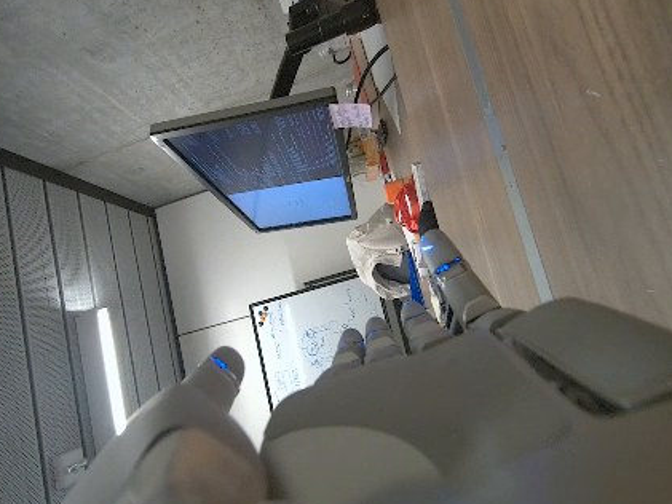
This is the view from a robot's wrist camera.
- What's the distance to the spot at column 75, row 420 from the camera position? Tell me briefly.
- Roughly 1.50 m from the viewpoint.
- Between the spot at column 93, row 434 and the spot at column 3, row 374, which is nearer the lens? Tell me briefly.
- Closer: the spot at column 3, row 374
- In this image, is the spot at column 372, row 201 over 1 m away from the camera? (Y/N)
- Y.
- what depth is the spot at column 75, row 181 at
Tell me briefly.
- Around 1.88 m.
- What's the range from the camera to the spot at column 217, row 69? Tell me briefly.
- That's 1.44 m.
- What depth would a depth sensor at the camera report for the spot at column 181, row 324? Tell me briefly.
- 2.40 m or so.
